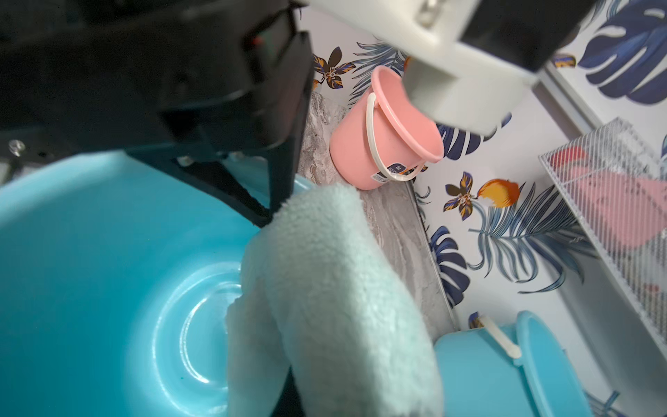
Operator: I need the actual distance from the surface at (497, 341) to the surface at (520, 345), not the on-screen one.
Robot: 29 millimeters
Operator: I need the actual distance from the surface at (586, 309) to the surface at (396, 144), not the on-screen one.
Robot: 472 millimeters
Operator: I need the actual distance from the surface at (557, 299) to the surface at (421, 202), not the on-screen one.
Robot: 389 millimeters
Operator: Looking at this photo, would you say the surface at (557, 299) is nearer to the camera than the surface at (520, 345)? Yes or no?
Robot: No
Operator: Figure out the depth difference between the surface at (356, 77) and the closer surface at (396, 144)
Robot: 272 millimeters
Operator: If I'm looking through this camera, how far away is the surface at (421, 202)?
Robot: 782 millimeters
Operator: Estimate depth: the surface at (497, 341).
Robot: 365 millimeters
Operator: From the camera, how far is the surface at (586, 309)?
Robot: 446 millimeters
